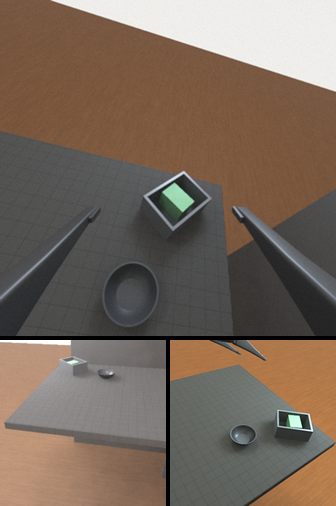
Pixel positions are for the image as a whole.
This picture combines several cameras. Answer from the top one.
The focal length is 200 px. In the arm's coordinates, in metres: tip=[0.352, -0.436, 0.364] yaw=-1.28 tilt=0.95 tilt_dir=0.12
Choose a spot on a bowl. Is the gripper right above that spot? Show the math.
Bowl: at (130, 294)
Going straight down, the gripper lands at: (127, 287)
Error right in the image ≈ 0.006 m
Error up in the image ≈ -0.010 m
Image right, in the arm's axes = (cos(yaw), sin(yaw)) = (cos(-1.28), sin(-1.28)) = (0.287, -0.958)
Image up, in the arm's axes = (-sin(yaw), cos(yaw)) = (0.958, 0.287)
Move = error right · image right + error up · image up = 0.006 · (0.287, -0.958) + (-0.010) · (0.958, 0.287) = (-0.008, -0.009) m
New position = tip + move = (0.352, -0.436) + (-0.008, -0.009) = (0.344, -0.445) m
Distance to move = √((-0.008)² + (-0.009)²) = 0.012 m
Lined up (within 0.02 m)? 0.012 < 0.02, so yes
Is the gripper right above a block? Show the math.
Block: at (175, 201)
Going straight down, the gripper lands at: (127, 287)
Error right in the image ≈ 0.084 m
Error up in the image ≈ 0.170 m
Image right, in the arm's axes = (cos(yaw), sin(yaw)) = (cos(-1.28), sin(-1.28)) = (0.287, -0.958)
Image up, in the arm's axes = (-sin(yaw), cos(yaw)) = (0.958, 0.287)
Move = error right · image right + error up · image up = 0.084 · (0.287, -0.958) + 0.170 · (0.958, 0.287) = (0.187, -0.032) m
New position = tip + move = (0.352, -0.436) + (0.187, -0.032) = (0.539, -0.468) m
Distance to move = √(0.187² + (-0.032)²) = 0.190 m
Lined up (within 0.02 m)? 0.190 ≥ 0.02, so no
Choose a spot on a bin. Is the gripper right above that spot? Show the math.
Bin: at (159, 218)
Going straight down, the gripper lands at: (127, 287)
Error right in the image ≈ 0.047 m
Error up in the image ≈ 0.124 m
Image right, in the arm's axes = (cos(yaw), sin(yaw)) = (cos(-1.28), sin(-1.28)) = (0.287, -0.958)
Image up, in the arm's axes = (-sin(yaw), cos(yaw)) = (0.958, 0.287)
Move = error right · image right + error up · image up = 0.047 · (0.287, -0.958) + 0.124 · (0.958, 0.287) = (0.132, -0.009) m
New position = tip + move = (0.352, -0.436) + (0.132, -0.009) = (0.484, -0.445) m
Distance to move = √(0.132² + (-0.009)²) = 0.132 m
Lined up (within 0.02 m)? 0.132 ≥ 0.02, so no
